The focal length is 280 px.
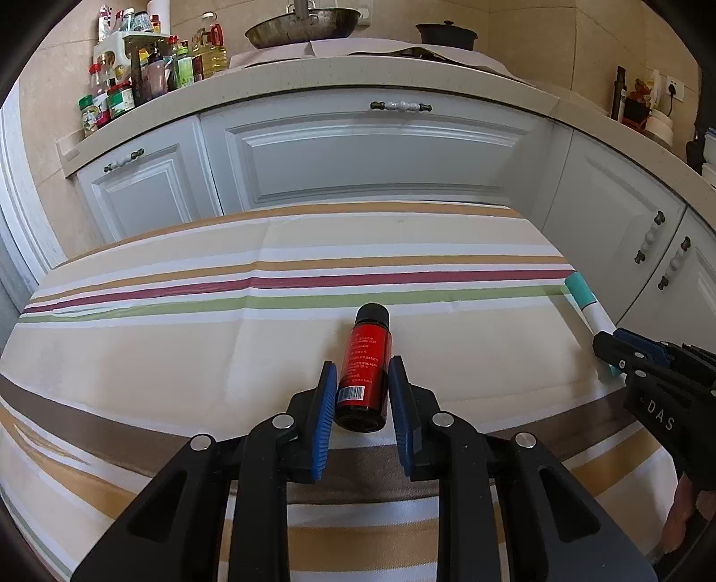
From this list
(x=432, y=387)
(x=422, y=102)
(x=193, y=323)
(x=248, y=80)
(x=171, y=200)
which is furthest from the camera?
(x=171, y=200)

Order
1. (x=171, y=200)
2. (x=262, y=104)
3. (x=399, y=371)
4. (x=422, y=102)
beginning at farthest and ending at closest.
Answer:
(x=171, y=200) > (x=422, y=102) > (x=262, y=104) > (x=399, y=371)

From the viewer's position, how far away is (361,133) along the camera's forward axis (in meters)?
0.47

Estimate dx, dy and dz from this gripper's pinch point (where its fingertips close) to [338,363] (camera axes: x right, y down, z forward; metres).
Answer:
(-0.013, 0.000, 0.020)

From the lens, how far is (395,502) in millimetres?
98

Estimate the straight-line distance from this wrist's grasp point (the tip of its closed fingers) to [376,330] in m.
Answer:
0.02

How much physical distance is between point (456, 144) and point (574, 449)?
1.937 feet

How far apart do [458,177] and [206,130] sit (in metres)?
0.56

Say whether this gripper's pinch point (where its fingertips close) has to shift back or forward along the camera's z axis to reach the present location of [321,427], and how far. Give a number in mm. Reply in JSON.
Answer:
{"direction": "back", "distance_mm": 49}

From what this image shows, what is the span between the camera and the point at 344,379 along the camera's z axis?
0.12 m

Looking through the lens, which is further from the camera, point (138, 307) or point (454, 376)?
point (138, 307)

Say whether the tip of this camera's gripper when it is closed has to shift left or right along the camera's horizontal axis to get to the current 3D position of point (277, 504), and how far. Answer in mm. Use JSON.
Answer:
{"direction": "left", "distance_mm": 19}

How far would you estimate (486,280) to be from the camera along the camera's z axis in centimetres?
19.9

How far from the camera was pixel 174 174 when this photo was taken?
435 mm

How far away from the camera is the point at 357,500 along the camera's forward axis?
0.10 m

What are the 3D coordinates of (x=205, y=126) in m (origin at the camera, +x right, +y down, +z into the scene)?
(-0.305, -0.341, 0.390)

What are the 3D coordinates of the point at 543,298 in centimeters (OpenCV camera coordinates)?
(14.4, -0.2, 18.5)

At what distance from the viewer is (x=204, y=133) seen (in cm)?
40.2

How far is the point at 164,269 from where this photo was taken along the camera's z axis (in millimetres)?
211

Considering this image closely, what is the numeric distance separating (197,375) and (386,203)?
0.24m

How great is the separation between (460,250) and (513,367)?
116 millimetres

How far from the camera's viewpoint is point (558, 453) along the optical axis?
0.340 ft

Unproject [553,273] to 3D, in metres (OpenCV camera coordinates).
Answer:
(0.176, -0.025, 0.207)

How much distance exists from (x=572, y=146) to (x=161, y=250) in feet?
2.65

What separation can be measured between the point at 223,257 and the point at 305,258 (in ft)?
0.26

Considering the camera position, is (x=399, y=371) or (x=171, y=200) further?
(x=171, y=200)

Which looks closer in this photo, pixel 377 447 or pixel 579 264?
pixel 377 447
